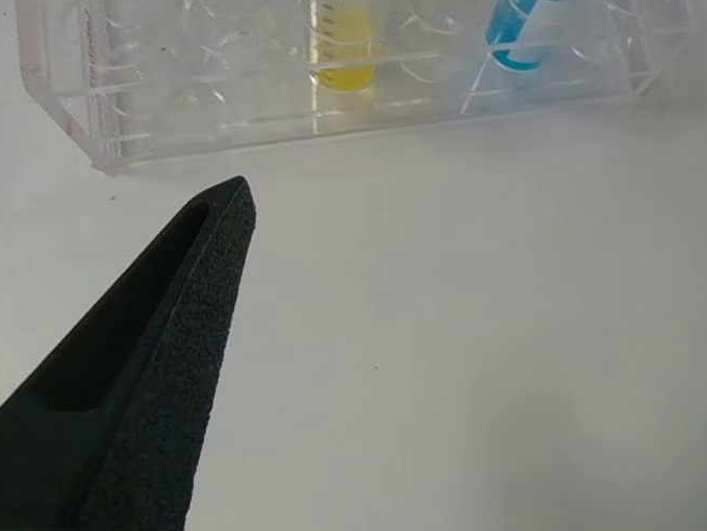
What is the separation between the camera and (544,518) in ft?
0.915

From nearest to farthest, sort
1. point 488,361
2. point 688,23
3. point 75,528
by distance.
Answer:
point 75,528 → point 488,361 → point 688,23

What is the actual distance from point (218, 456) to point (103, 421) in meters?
0.211

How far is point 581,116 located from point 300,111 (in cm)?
13.1

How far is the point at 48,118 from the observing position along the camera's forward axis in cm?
30.2

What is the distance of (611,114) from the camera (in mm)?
314

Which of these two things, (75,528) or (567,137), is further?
(567,137)

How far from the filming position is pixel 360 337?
11.42 inches

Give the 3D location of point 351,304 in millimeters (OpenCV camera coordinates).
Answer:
(0, 16, 292)

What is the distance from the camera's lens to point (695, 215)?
0.306 meters

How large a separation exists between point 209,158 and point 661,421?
22.4cm

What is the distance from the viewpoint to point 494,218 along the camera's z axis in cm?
30.2

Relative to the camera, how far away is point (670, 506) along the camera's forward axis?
0.922 feet

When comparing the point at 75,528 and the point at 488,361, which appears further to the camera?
the point at 488,361

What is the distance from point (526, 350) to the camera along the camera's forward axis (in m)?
0.291

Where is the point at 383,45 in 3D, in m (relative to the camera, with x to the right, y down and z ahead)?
(0.013, -0.091, 0.282)

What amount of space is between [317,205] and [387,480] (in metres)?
0.116
